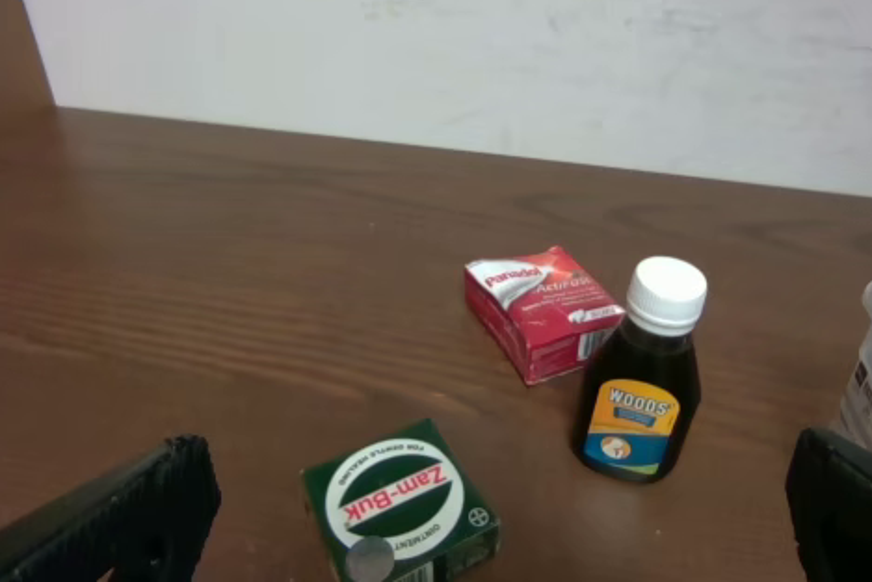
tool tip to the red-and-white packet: 25 centimeters
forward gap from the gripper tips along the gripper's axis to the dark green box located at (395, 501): 10 centimeters
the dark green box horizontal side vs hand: Left
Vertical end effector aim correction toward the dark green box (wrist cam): Down
